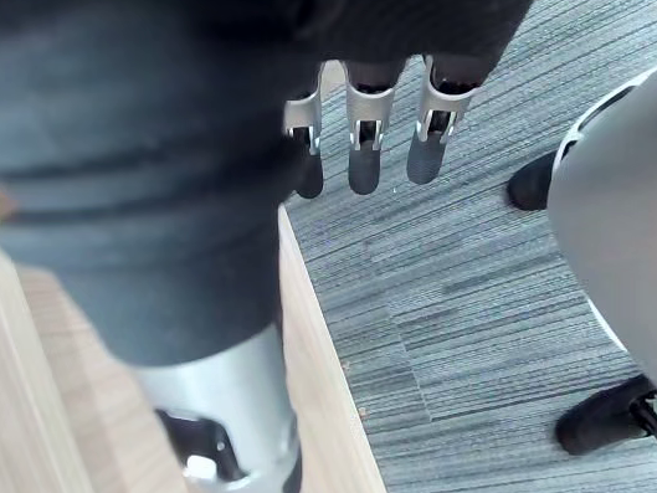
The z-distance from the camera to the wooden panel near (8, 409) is 22 cm.
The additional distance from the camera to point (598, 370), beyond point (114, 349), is 46 cm.
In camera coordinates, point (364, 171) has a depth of 15 cm.
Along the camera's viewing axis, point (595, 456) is 52 cm out.
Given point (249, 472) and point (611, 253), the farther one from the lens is point (611, 253).
